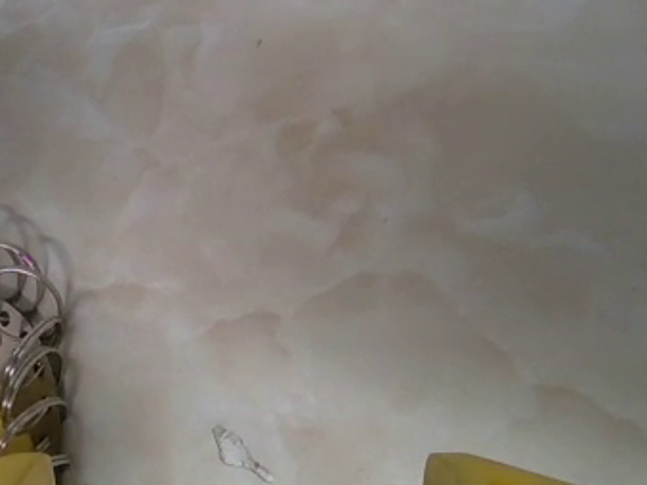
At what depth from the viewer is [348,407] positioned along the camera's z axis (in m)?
0.15

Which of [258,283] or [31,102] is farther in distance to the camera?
[31,102]

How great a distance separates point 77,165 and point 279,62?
0.07 meters

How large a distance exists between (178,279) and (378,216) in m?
0.05

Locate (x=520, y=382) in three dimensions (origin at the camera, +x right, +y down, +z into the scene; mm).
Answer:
(33, 24, 133)

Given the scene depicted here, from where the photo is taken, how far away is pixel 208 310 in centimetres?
16.6

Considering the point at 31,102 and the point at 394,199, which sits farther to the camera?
the point at 31,102

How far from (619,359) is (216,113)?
0.10 m

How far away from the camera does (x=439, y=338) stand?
0.14 meters

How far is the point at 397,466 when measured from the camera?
0.14m

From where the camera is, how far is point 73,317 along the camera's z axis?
0.19 meters

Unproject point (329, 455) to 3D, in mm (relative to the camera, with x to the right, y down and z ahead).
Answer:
(1, 42, 150)

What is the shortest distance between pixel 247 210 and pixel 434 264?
4.3 cm

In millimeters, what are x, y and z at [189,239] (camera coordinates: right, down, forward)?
(-31, -1, 169)

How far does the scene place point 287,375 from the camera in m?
0.16

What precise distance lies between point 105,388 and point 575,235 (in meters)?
0.11

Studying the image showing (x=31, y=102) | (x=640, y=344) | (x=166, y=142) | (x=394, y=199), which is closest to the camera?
(x=640, y=344)

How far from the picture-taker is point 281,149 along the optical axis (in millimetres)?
158

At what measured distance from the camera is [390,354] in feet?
0.47

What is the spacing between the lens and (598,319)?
5.01 inches

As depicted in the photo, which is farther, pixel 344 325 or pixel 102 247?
pixel 102 247

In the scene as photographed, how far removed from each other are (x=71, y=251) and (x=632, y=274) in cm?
13.0

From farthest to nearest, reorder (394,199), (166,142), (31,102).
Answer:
(31,102) → (166,142) → (394,199)
